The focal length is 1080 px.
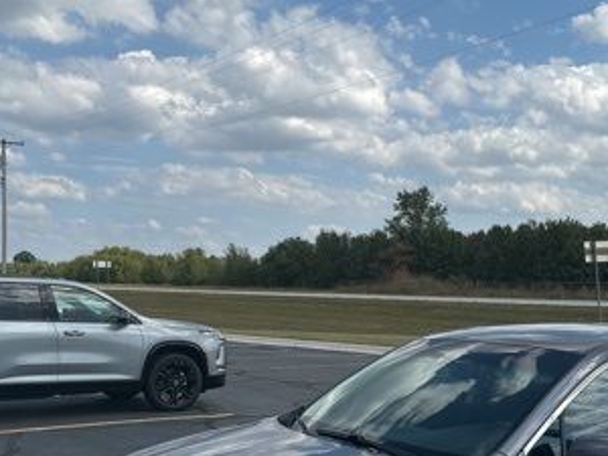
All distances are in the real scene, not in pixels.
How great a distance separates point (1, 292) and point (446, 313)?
47529 millimetres

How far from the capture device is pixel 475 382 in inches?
184

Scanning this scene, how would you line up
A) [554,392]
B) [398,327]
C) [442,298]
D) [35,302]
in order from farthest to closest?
[442,298] > [398,327] > [35,302] > [554,392]

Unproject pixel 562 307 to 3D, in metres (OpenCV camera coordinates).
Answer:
(14.01, 4.30, 58.45)

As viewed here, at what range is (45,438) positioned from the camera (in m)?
11.3

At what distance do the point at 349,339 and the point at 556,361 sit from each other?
2882 centimetres

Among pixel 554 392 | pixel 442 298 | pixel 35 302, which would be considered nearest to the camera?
pixel 554 392

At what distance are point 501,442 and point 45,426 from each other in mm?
9069

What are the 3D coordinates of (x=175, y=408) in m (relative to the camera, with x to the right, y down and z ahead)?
(-1.62, 2.27, 13.51)

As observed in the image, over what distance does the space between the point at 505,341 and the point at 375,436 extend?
0.84m

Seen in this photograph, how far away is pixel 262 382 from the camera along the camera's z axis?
17.7 m

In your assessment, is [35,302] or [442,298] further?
[442,298]

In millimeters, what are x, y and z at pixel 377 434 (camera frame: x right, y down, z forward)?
(314, 876, 4534)

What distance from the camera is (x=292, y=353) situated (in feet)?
83.6

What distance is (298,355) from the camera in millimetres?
24653

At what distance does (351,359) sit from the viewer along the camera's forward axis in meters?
23.1

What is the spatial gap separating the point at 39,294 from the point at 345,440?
9.00 m

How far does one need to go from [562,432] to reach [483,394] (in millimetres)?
416

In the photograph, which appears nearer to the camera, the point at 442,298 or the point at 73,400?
the point at 73,400

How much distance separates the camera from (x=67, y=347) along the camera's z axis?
12.8 meters

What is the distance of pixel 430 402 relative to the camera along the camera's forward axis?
4.69 m

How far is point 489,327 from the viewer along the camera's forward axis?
5.65 metres
